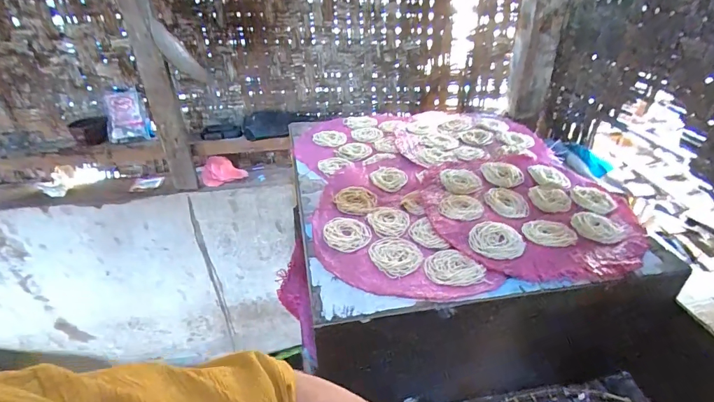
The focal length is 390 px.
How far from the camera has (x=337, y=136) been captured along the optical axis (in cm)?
86.0

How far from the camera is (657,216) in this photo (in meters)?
0.86

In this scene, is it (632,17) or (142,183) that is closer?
(632,17)

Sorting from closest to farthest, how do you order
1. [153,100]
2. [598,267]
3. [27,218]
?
[598,267] < [153,100] < [27,218]

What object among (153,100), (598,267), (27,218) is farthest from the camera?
(27,218)

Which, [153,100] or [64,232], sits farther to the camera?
[64,232]

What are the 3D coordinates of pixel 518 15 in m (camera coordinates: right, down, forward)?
(0.438, -0.503, 1.067)

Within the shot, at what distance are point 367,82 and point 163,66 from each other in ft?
1.78

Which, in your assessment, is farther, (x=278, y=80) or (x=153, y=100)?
(x=278, y=80)

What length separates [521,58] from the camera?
109.3 cm

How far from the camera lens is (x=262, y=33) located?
104.0 cm

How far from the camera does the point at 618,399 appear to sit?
1.368ft

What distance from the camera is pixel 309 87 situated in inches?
45.43

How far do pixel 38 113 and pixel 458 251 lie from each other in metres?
1.13

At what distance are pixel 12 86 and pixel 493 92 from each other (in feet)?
4.27

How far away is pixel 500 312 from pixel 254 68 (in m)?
0.90

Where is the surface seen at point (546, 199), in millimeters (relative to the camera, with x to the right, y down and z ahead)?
(320, -3, 664)

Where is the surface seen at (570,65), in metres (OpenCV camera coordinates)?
(0.568, -0.359, 1.043)

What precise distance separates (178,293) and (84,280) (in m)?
0.27

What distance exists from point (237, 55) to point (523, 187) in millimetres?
790

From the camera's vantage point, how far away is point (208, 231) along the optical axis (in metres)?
1.17

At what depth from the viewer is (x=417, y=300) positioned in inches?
19.42

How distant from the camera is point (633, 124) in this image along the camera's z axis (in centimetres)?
114.3
